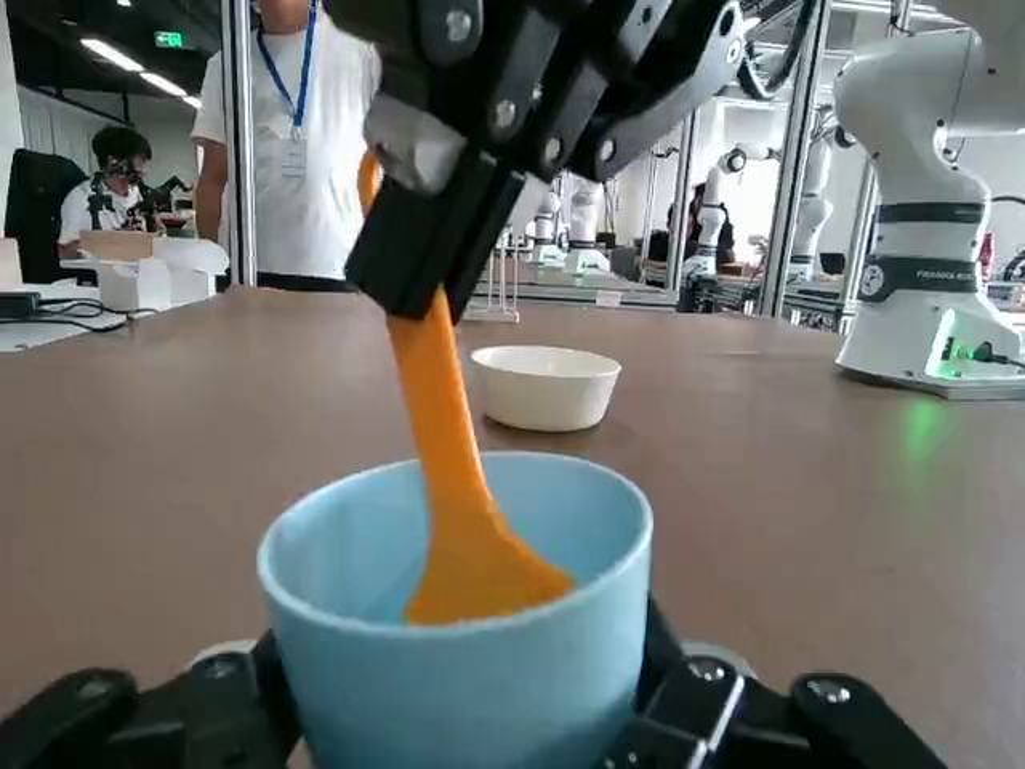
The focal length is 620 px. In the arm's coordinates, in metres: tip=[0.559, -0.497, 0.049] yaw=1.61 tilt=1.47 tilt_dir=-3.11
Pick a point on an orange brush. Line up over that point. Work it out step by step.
Orange brush: at (450, 467)
Going straight down, the gripper lands at: (482, 595)
Error right in the image ≈ -0.007 m
Error up in the image ≈ -0.018 m (as if seen from straight overhead; perspective puts the point's pixel above the landing spot)
Image right, in the arm's axes = (cos(yaw), sin(yaw)) = (cos(1.61), sin(1.61)) = (-0.039, 0.999)
Image up, in the arm's axes = (-sin(yaw), cos(yaw)) = (-0.999, -0.039)
Move = error right × image right + error up × image up = -0.007 × (-0.039, 0.999) + (-0.018) × (-0.999, -0.039) = (0.018, -0.006) m
Goal = tip + move = (0.559, -0.497) + (0.018, -0.006) = (0.577, -0.503) m
Length of the move = √(0.018² + (-0.006)²) = 0.019 m
Already lined up (within 0.02 m)? 0.019 < 0.02, so yes
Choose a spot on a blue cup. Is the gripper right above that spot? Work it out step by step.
Blue cup: at (457, 643)
Going straight down, the gripper lands at: (482, 595)
Error right in the image ≈ -0.001 m
Error up in the image ≈ -0.066 m
Image right, in the arm's axes = (cos(yaw), sin(yaw)) = (cos(1.61), sin(1.61)) = (-0.039, 0.999)
Image up, in the arm's axes = (-sin(yaw), cos(yaw)) = (-0.999, -0.039)
Move = error right × image right + error up × image up = -0.001 × (-0.039, 0.999) + (-0.066) × (-0.999, -0.039) = (0.066, 0.002) m
Goal = tip + move = (0.559, -0.497) + (0.066, 0.002) = (0.625, -0.495) m
Length of the move = √(0.066² + 0.002²) = 0.066 m
Lined up (within 0.02 m)? 0.066 ≥ 0.02, so no
